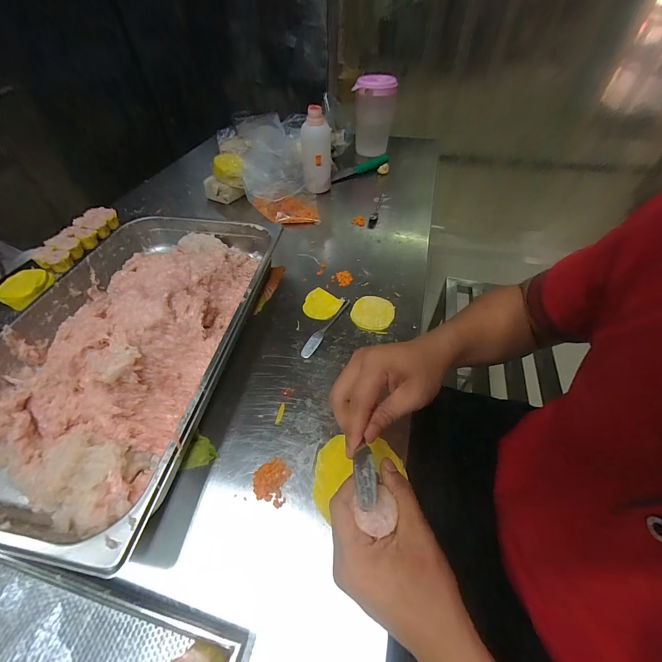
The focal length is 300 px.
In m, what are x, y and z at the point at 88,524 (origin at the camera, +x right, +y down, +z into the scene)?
(-0.246, 0.196, 0.296)

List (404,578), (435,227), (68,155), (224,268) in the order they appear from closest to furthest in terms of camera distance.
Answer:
(404,578)
(224,268)
(68,155)
(435,227)

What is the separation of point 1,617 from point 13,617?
0.42 inches

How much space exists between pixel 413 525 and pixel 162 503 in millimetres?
277

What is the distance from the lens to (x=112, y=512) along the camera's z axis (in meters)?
0.296

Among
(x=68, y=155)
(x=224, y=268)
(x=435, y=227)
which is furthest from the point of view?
(x=435, y=227)

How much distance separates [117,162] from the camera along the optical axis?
1057 millimetres

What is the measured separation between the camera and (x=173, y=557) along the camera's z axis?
331 mm

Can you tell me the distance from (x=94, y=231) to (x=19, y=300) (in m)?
0.204

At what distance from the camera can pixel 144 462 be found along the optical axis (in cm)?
34.0

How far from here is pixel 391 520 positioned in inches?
8.82

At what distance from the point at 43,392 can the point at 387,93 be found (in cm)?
102.6

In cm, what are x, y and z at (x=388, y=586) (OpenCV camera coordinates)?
(3.9, 17.3, 20.2)

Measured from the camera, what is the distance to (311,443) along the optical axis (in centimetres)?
37.3

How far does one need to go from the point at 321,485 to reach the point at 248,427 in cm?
11.7

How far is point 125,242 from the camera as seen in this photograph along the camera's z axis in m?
0.574

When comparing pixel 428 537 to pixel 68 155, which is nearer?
pixel 428 537

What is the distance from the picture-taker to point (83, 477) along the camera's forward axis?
316 millimetres

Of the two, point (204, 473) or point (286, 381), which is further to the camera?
point (286, 381)

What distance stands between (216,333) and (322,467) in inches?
8.85

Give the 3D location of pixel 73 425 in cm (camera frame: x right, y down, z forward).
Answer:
(-32.6, 12.0, 36.8)

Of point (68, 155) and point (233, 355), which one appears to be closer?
point (233, 355)

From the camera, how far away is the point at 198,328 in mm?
386
